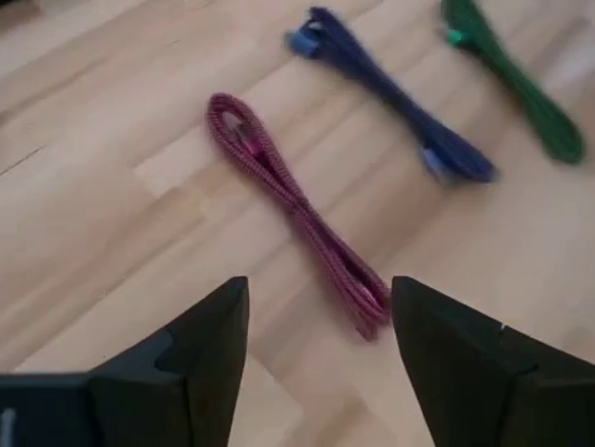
Q: How far are the tips of the gripper jaws from the red strap seen at (236, 126), in centimeters?
A: 16.2
